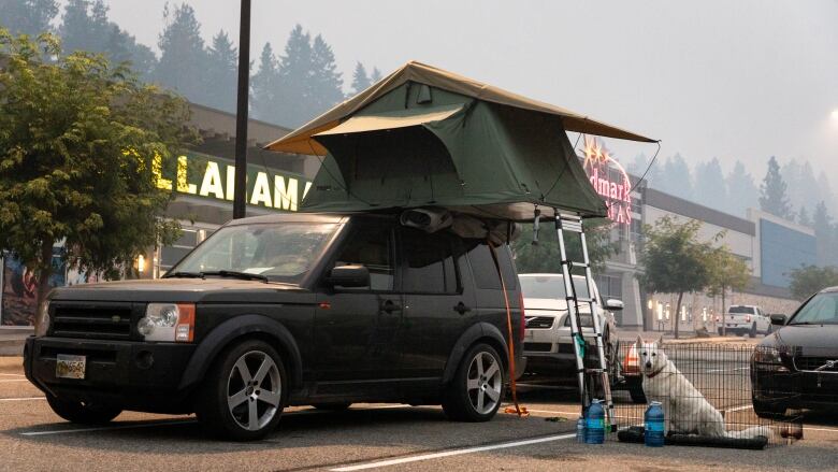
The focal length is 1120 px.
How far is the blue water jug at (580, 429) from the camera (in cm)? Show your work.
Opposite edges: (580, 416), (580, 442)
True span ≈ 21.5 cm
Span in the image = 442 - 416 = 26 px
Distance = focal length × true span / span in the image = 1120 × 21.5 / 26 = 926.2 cm
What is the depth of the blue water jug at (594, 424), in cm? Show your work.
Opposite edges: (594, 399), (594, 444)
True span ≈ 36.5 cm
Span in the image = 444 - 399 = 45 px
Distance = focal length × true span / span in the image = 1120 × 36.5 / 45 = 908.4 cm
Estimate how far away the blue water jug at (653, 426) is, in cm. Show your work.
Opposite edges: (654, 401), (654, 446)
True span ≈ 36.3 cm
Span in the image = 446 - 401 = 45 px
Distance = focal length × true span / span in the image = 1120 × 36.3 / 45 = 903.5 cm
